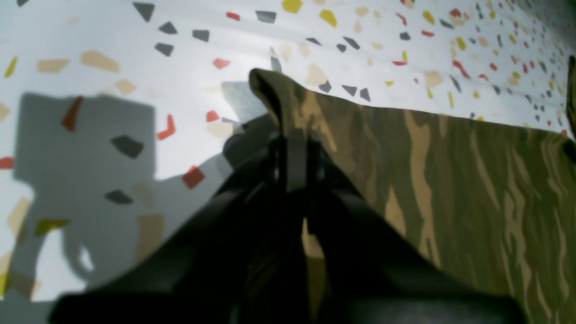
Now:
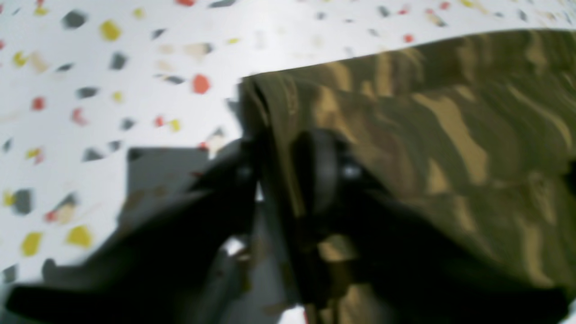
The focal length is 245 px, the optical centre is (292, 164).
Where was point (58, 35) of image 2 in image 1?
out of view
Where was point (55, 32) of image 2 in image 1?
out of view
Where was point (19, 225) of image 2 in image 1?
out of view
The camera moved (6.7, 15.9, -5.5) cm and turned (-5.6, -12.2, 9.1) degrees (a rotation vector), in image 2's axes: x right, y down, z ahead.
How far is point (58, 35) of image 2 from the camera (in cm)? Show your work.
Match in image 1: out of view, so can't triangulate
Estimated depth ≈ 14.8 cm
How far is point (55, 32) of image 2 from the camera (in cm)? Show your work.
Match in image 1: out of view, so can't triangulate
Estimated depth ≈ 14.8 cm
